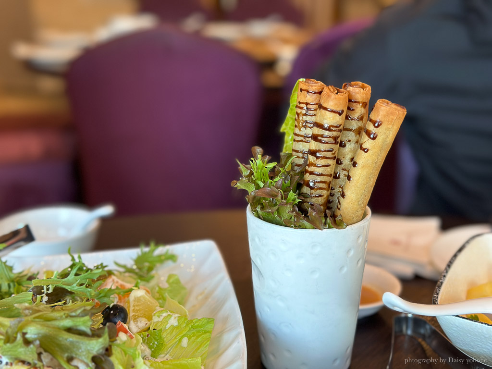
Q1. Depth reading at the white napkin seen at <403, 244>? I need it in millimetres.
A1. 767 mm

Q2. quick check: the white ceramic spoon seen at <93, 217> or the crispy pastry roll seen at <349, 137> closer to cam?
A2. the crispy pastry roll

